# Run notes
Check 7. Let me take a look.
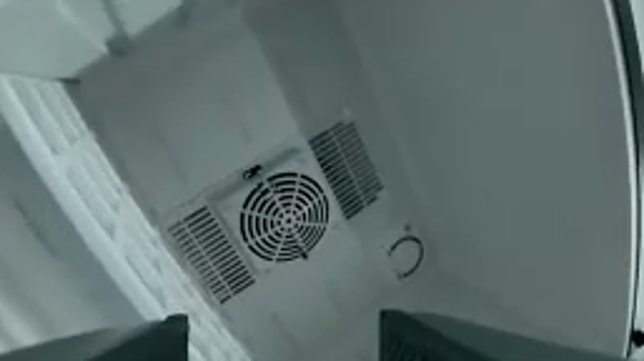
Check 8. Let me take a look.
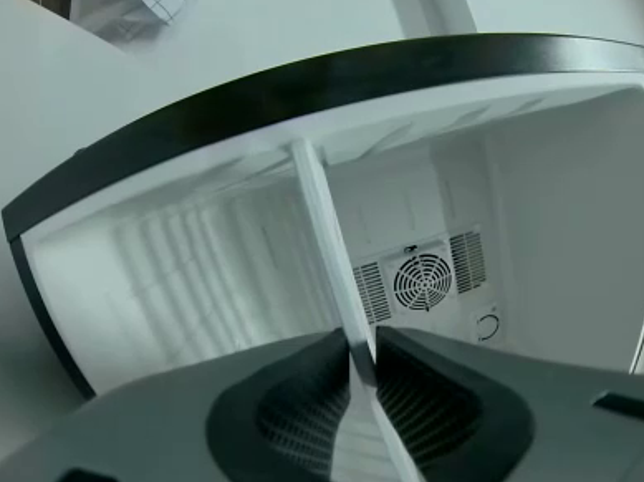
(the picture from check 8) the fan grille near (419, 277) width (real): 8.4 cm
